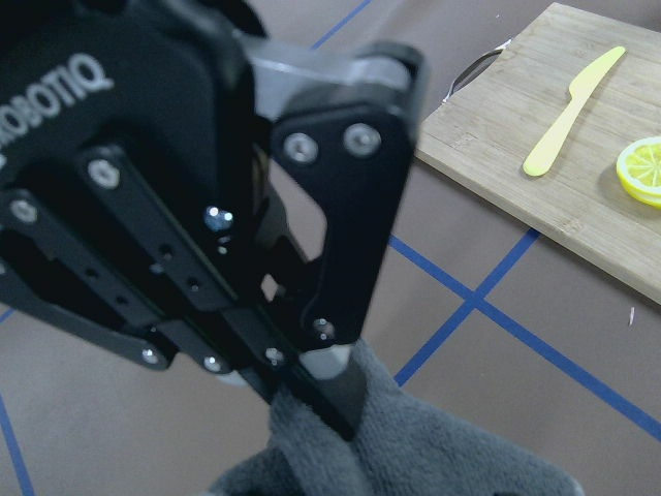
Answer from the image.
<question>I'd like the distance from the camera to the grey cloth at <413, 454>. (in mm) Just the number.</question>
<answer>148</answer>
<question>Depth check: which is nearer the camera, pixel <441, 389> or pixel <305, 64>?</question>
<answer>pixel <305, 64></answer>
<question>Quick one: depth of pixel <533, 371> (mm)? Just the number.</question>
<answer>350</answer>
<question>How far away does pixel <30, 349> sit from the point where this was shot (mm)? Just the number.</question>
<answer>525</answer>
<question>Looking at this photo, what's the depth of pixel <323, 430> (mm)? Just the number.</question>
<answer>142</answer>
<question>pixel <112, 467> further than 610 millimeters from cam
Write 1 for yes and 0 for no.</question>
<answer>0</answer>
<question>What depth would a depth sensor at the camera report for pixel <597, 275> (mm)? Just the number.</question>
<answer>371</answer>
